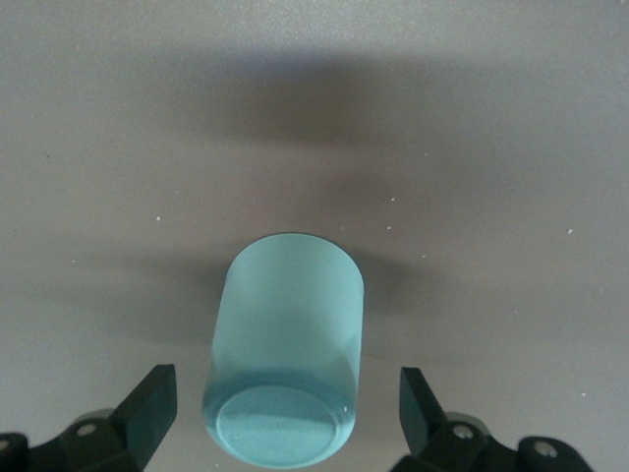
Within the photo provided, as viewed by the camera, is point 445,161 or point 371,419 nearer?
point 445,161

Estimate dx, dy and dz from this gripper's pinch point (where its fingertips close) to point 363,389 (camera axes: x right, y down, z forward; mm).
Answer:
(40, 37, 76)

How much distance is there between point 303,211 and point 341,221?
2.0cm

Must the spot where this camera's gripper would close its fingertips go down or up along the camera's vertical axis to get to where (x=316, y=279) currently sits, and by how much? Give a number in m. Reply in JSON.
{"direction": "up", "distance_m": 0.041}

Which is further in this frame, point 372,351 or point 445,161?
point 372,351

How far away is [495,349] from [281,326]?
14.4cm

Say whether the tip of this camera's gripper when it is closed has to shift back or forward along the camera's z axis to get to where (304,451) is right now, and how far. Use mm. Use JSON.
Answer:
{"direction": "back", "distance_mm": 22}

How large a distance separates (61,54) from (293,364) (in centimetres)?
15.9

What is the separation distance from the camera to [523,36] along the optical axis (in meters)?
0.150

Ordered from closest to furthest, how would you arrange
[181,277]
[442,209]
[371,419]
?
[442,209]
[181,277]
[371,419]

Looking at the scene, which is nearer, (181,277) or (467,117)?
(467,117)

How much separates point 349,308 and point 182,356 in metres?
0.123

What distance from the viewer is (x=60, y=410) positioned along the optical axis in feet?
0.857

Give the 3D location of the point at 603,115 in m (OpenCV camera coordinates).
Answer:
(0.123, -0.052, 0.162)

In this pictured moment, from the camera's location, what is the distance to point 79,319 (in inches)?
8.80

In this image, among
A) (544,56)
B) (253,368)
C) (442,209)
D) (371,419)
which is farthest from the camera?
(371,419)

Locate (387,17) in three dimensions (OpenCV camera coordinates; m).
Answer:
(0.028, -0.087, 0.148)

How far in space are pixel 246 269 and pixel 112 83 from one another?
10.1cm

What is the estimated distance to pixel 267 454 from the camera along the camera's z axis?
0.143 metres

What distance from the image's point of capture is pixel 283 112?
0.166 meters

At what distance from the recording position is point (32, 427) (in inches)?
10.63

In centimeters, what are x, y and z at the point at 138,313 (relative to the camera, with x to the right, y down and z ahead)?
(-10.4, 4.4, 21.9)

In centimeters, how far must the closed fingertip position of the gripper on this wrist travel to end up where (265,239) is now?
6.8

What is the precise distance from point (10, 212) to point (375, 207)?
186mm

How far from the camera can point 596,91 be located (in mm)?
158

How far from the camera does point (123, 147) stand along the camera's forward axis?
17.6 cm

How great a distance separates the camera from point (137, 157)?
17.8 centimetres
